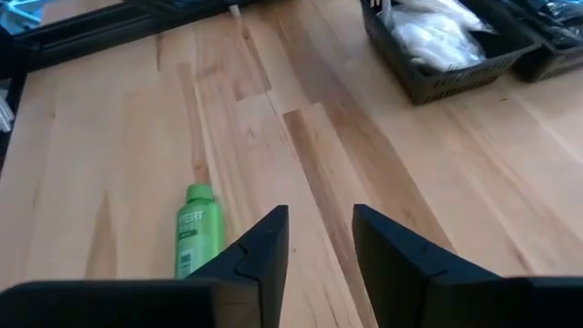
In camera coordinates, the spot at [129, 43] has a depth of four hundred nineteen millimetres.
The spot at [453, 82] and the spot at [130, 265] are three hundred twenty-six millimetres apart.
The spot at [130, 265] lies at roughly two hundred fifty-two millimetres from the camera.
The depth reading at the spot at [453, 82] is two hundred sixty-six millimetres.
